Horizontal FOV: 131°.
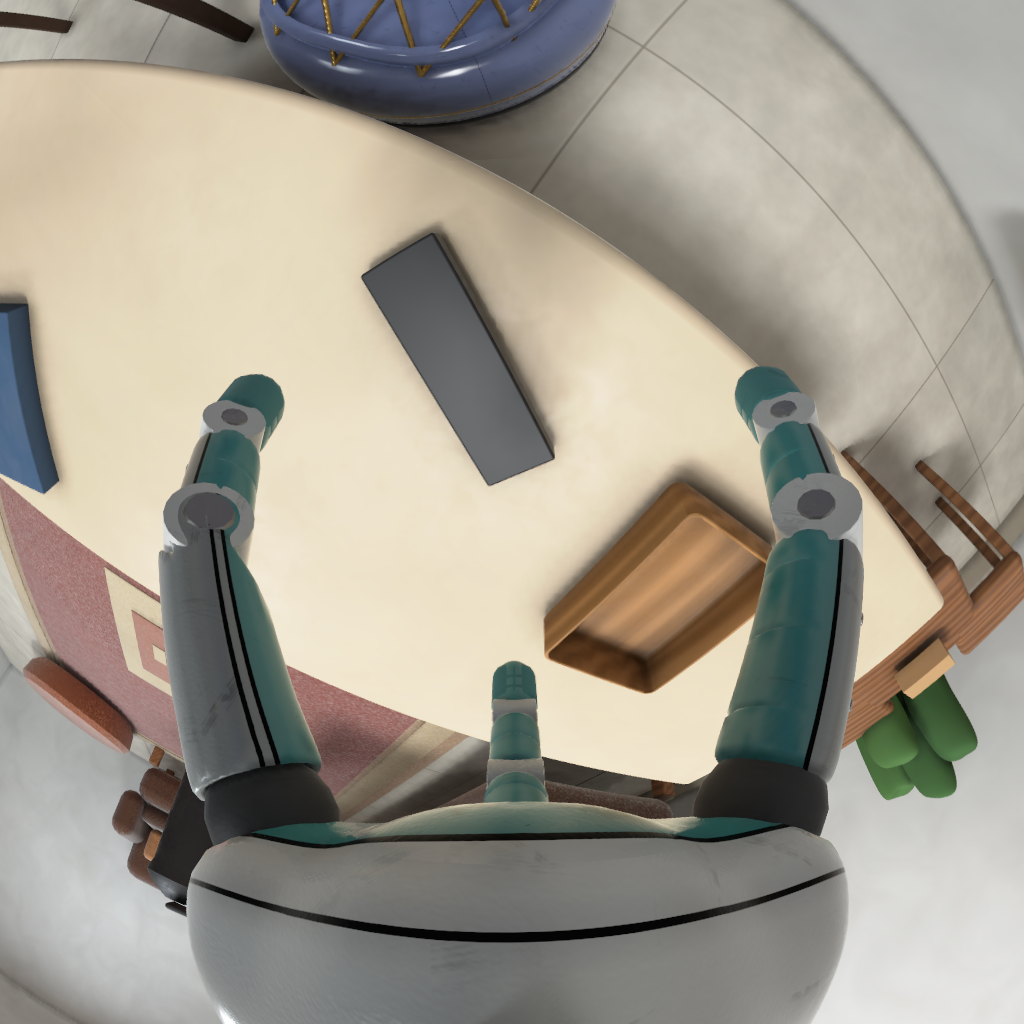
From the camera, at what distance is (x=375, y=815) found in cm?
254.3

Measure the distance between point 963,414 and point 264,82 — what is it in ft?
6.139

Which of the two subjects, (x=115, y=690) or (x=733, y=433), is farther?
(x=115, y=690)

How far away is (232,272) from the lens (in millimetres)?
230

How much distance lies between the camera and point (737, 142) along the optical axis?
1.805 feet

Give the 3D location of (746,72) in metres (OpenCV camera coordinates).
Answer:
(0.432, -0.810, 0.457)

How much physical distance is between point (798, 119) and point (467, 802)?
222.8cm

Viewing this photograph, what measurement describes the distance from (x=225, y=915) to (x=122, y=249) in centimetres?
40.4

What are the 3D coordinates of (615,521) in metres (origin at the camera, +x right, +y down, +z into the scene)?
(0.079, 0.007, 0.337)

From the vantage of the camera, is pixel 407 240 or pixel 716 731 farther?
pixel 716 731

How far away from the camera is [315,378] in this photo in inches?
10.89

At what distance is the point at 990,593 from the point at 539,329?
1144 mm

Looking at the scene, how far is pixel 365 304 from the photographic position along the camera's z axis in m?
0.249

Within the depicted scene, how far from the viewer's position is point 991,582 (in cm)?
58.4

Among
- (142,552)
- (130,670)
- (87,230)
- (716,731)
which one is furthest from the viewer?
(130,670)

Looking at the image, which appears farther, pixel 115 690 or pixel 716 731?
pixel 115 690

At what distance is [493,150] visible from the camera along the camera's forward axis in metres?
0.602

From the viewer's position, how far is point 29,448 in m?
0.271

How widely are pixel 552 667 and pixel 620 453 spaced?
9.77 inches

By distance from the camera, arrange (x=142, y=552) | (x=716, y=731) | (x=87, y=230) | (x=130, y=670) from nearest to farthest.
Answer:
(x=87, y=230) < (x=142, y=552) < (x=716, y=731) < (x=130, y=670)

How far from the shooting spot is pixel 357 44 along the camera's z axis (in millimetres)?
334

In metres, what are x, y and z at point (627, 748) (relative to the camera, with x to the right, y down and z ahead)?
(0.163, 0.334, 0.560)

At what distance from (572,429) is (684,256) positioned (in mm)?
642
